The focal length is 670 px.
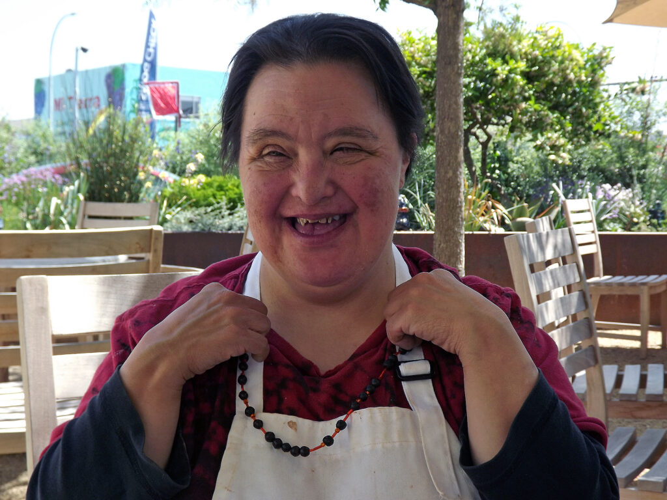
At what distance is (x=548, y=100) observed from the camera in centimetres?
888

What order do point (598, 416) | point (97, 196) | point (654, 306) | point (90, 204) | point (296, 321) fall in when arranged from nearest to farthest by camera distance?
point (296, 321), point (598, 416), point (90, 204), point (654, 306), point (97, 196)

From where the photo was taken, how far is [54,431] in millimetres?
1316

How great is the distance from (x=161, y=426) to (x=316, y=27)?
80 cm

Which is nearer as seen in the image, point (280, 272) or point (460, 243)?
point (280, 272)

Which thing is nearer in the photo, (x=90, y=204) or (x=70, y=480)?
(x=70, y=480)

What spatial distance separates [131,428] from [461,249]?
360 centimetres

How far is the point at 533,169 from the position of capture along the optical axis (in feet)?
32.3

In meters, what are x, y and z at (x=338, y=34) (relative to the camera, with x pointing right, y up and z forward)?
(0.01, 0.41, 1.28)

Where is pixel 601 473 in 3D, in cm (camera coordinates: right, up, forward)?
(48, -40, 121)

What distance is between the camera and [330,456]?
1.23 metres

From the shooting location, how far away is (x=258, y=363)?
4.24 feet

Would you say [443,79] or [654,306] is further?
[654,306]

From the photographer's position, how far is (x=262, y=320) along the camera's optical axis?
49.3 inches

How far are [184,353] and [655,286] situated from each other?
5.24 meters

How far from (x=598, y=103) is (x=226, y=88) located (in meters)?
8.44

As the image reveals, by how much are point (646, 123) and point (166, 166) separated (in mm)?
8195

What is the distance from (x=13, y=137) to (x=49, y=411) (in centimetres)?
2289

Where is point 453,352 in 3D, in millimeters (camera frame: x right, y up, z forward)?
(219, -188, 1234)

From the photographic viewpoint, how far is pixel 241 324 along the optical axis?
4.04 ft

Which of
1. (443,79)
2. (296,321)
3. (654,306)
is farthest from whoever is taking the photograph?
(654,306)

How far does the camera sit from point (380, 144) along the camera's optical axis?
1.29m

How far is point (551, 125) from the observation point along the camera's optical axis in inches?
347
